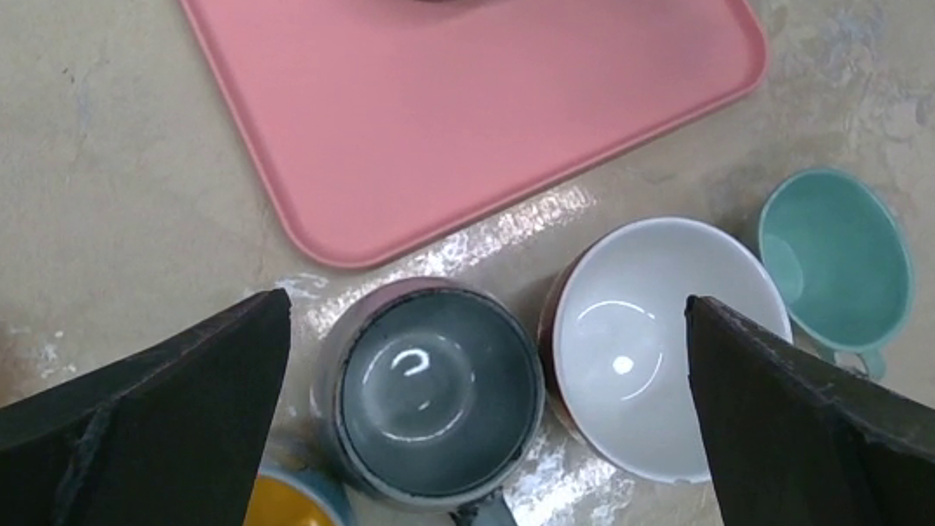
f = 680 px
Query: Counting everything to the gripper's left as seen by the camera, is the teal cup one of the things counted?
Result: no
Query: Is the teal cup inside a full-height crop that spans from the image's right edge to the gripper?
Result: yes
